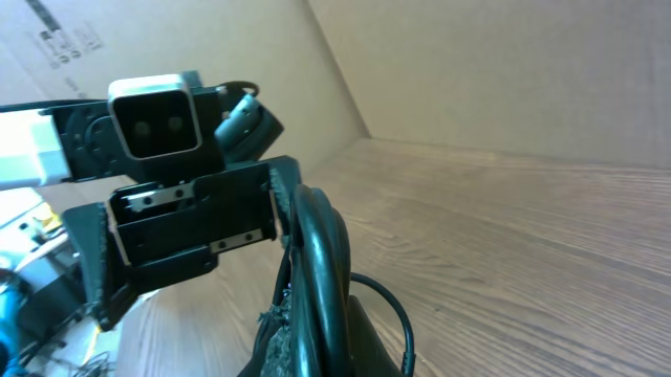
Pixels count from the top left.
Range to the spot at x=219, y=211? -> 23.5 cm.
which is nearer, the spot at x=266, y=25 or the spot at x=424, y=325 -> The spot at x=424, y=325.
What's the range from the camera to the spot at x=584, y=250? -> 38.5 cm.
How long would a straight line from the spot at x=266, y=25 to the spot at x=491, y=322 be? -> 86.1 cm.
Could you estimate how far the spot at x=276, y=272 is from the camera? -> 67.0 cm.
